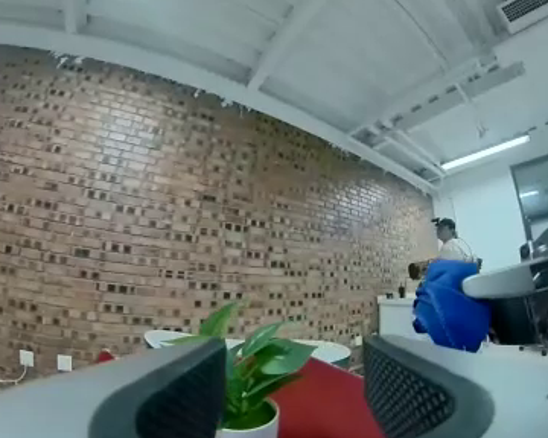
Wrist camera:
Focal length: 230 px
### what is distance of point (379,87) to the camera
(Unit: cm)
About 244.7 centimetres from the camera.

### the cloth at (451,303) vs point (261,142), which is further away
Point (261,142), it's more distant.

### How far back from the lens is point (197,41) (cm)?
Around 203.3 centimetres.

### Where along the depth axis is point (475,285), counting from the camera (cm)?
Somewhere near 19.9 centimetres.

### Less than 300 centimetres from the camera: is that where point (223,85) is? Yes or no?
Yes.

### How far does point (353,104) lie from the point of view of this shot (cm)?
Its depth is about 277.3 centimetres.

